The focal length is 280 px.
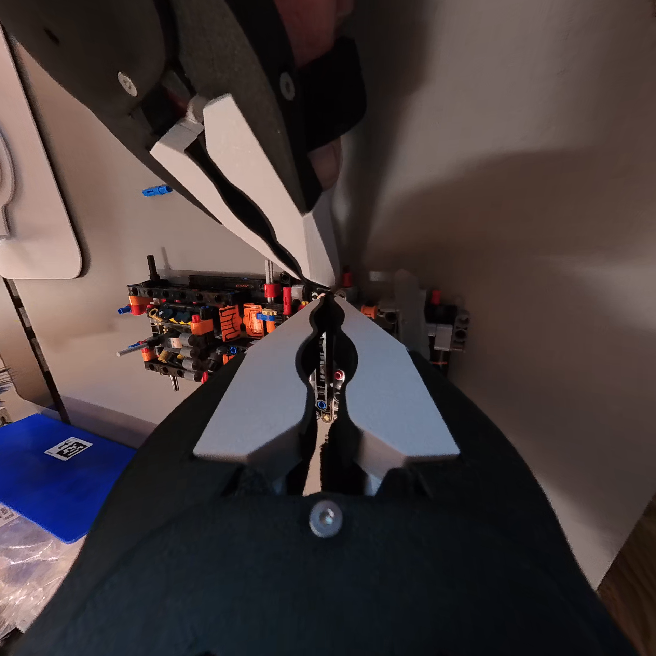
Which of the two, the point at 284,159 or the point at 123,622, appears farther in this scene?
the point at 284,159

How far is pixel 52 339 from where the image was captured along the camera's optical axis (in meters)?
0.329

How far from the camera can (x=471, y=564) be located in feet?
0.144

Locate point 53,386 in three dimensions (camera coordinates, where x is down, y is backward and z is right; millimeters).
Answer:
(79, -375, -374)

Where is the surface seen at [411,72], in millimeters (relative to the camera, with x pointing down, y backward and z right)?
(-122, -131, 40)

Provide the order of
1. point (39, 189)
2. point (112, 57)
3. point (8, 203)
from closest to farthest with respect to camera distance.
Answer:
point (112, 57) < point (39, 189) < point (8, 203)

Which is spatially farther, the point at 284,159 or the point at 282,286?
the point at 282,286

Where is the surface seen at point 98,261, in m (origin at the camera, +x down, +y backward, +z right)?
(-0.061, -0.254, -0.211)

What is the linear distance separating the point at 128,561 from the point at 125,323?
0.930 ft

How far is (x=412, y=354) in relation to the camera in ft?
0.308

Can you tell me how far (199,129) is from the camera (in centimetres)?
10.6

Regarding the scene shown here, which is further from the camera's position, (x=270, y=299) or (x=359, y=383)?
(x=270, y=299)

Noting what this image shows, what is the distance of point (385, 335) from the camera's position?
0.102m

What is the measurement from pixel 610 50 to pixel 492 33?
0.045 meters

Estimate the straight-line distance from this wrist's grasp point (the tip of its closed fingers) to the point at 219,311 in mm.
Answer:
78

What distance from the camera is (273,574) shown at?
43 millimetres

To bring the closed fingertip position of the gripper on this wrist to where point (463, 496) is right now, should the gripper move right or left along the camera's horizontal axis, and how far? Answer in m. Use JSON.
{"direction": "right", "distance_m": 0.027}

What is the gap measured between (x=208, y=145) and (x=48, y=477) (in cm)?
39.9

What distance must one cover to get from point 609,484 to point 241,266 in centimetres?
27.0

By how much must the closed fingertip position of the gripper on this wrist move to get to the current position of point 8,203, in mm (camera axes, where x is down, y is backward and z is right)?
(-103, -112, -306)

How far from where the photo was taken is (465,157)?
0.135 meters

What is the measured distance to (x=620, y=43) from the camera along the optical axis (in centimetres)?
10.6

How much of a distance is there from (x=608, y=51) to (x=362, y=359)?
0.156 meters

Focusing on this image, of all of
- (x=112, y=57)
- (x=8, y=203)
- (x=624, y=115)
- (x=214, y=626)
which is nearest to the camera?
(x=214, y=626)

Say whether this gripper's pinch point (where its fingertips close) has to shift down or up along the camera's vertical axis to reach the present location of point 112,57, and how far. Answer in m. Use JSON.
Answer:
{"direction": "up", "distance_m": 0.059}

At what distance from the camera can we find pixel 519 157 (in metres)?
0.128

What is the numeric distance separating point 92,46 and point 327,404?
16.9 centimetres
